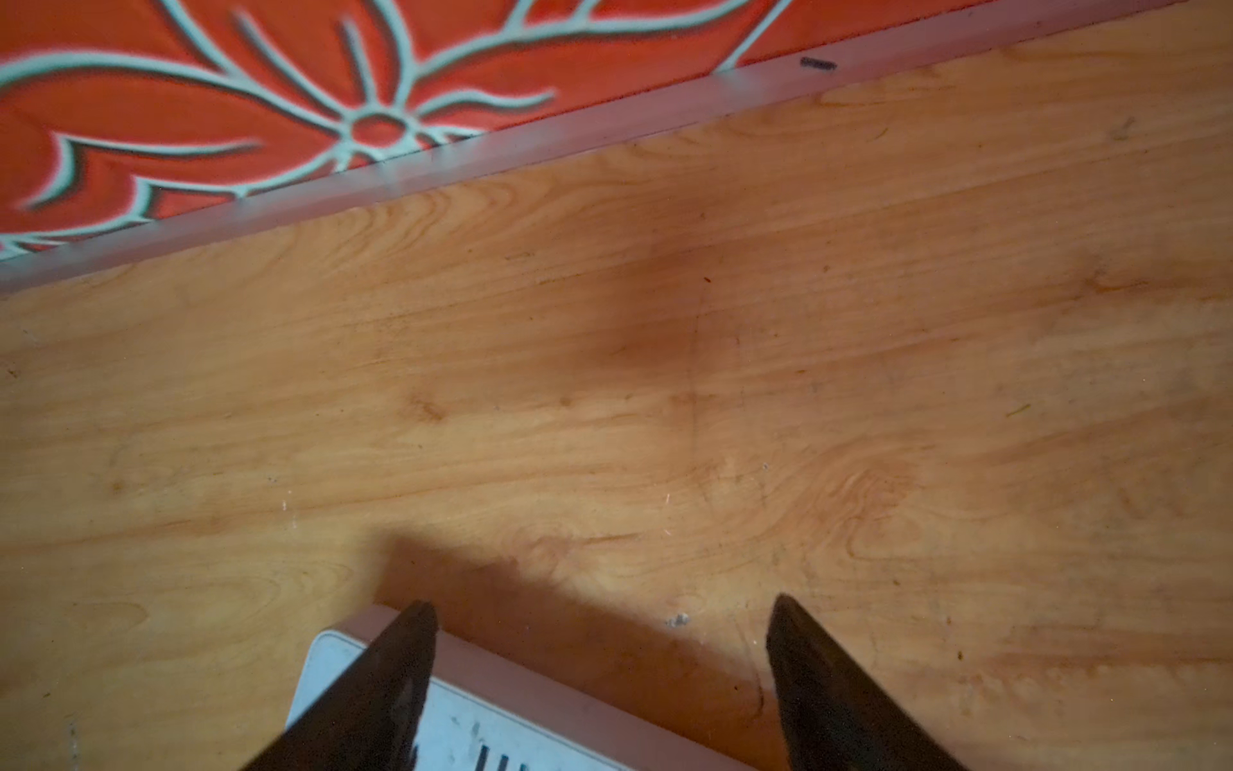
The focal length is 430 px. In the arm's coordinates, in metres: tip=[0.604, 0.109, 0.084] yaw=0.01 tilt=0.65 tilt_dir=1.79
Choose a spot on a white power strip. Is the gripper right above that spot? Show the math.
White power strip: at (503, 718)
Spot straight below the gripper: (632, 557)
Error right in the image ~ -0.035 m
Error up in the image ~ -0.038 m
Image right, in the arm's axes = (cos(yaw), sin(yaw)) = (cos(0.01), sin(0.01)) = (1.000, 0.010)
Image up, in the arm's axes = (-sin(yaw), cos(yaw)) = (-0.010, 1.000)
Move = error right * image right + error up * image up = -0.035 * (1.000, 0.010) + (-0.038) * (-0.010, 1.000) = (-0.035, -0.038) m
New position = tip + move = (0.604, 0.109) + (-0.035, -0.038) = (0.569, 0.071) m
Length of the move = sqrt((-0.035)**2 + (-0.038)**2) = 0.052 m
Lined up (within 0.02 m)? 0.052 >= 0.02, so no
